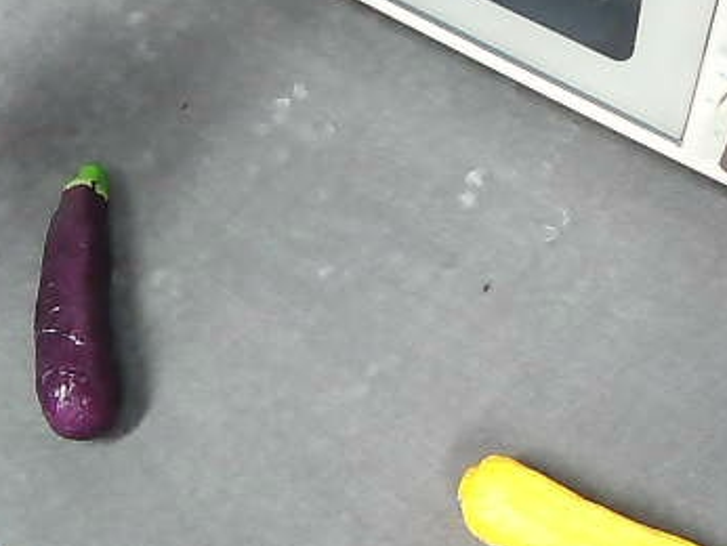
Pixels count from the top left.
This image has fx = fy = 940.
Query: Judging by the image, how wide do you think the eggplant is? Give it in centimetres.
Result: 3.4cm
